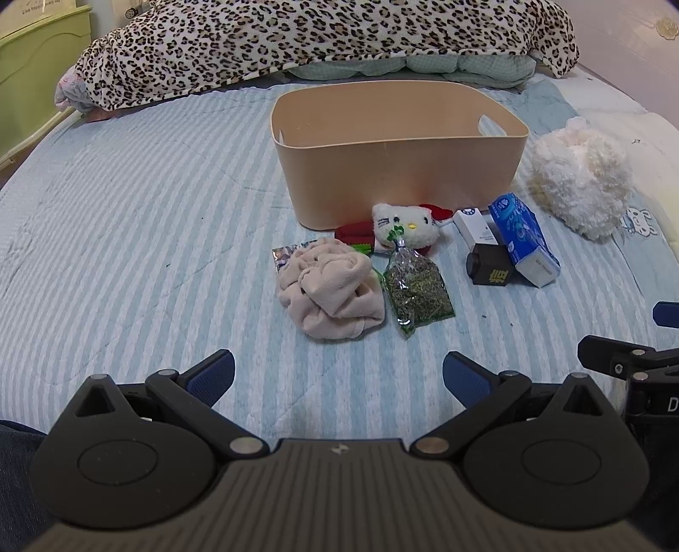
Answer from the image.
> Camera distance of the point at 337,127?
44.4 cm.
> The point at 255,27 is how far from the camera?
55.2 cm.
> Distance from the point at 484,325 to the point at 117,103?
100.3 cm.
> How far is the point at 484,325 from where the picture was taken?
28.0 cm.
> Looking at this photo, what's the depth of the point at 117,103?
63.0 cm.
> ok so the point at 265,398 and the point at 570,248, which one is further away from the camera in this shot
The point at 570,248.
